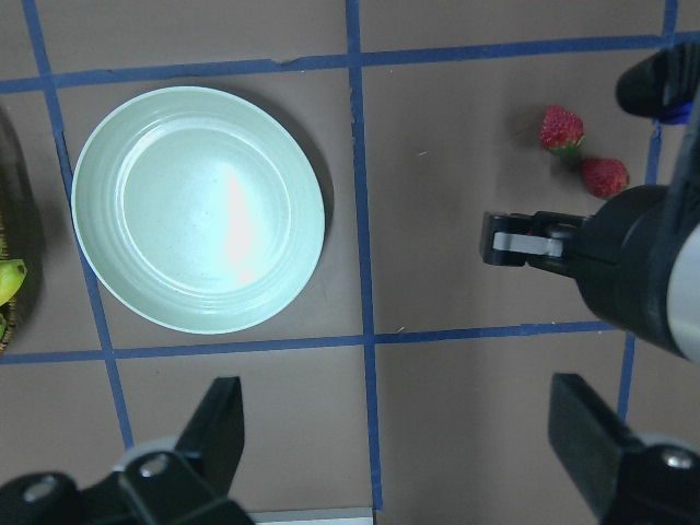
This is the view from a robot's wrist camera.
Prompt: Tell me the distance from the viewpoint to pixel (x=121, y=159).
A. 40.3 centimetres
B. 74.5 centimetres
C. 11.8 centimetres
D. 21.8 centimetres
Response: A. 40.3 centimetres

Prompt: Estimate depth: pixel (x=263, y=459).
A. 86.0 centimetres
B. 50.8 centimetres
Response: B. 50.8 centimetres

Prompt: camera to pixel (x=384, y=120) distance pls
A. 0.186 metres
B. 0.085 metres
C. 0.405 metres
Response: C. 0.405 metres

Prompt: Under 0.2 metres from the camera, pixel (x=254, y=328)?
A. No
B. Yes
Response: A. No

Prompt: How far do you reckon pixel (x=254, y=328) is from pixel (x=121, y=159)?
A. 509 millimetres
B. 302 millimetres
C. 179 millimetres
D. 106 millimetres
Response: C. 179 millimetres

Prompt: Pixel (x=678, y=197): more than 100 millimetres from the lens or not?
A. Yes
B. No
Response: A. Yes

